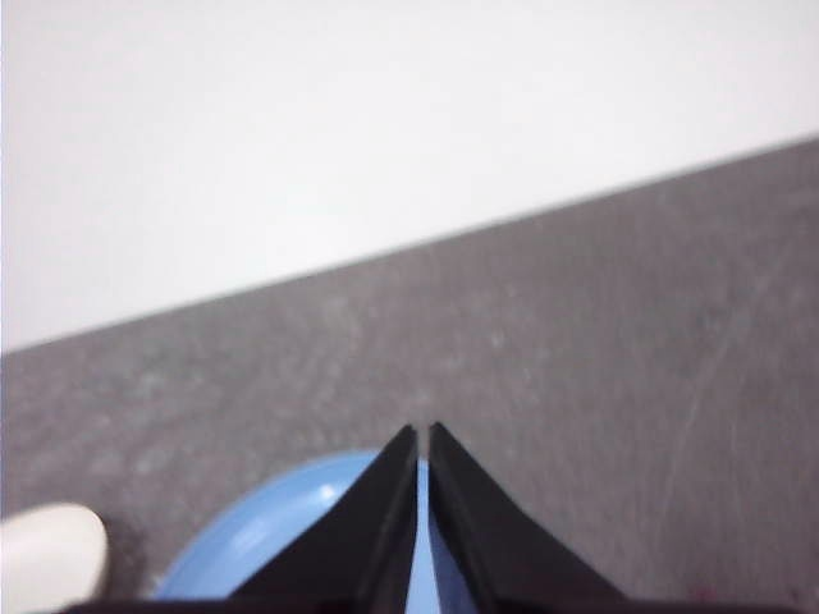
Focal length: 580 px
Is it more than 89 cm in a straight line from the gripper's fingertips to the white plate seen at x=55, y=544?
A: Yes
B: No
B
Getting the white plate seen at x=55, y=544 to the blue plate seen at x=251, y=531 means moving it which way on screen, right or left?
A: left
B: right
B
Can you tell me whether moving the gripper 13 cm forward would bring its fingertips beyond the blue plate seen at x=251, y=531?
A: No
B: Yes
A
